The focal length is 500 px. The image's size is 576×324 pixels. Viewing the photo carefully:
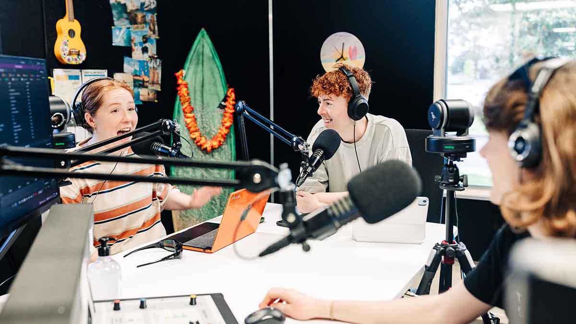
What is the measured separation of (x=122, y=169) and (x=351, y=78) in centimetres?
124

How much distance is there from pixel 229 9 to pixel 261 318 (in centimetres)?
364

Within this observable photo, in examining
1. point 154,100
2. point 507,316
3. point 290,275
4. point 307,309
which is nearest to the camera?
point 507,316

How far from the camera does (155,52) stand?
3.97m

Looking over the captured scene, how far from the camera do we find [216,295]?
138 cm

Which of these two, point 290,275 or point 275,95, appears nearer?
point 290,275

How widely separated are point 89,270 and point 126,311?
0.84 feet

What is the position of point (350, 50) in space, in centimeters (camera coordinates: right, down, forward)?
(53, -95, 426)

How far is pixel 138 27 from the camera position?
3795mm

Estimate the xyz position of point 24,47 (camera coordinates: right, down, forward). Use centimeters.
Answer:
(-158, -69, 300)

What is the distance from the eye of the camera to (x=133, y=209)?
2191 mm

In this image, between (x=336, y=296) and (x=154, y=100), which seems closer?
(x=336, y=296)

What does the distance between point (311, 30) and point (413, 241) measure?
2.86 metres

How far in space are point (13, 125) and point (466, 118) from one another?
154 centimetres

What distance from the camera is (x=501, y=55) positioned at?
381 cm

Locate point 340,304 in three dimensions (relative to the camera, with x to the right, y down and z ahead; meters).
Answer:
(0.14, 0.38, 1.34)

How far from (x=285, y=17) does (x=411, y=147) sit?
2309 millimetres

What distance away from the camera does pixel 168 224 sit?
417cm

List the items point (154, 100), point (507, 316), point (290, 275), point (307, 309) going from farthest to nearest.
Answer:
point (154, 100), point (290, 275), point (307, 309), point (507, 316)

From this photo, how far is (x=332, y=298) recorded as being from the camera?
148 centimetres

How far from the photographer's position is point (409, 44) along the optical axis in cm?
404

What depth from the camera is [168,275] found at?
166cm

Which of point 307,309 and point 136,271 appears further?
point 136,271
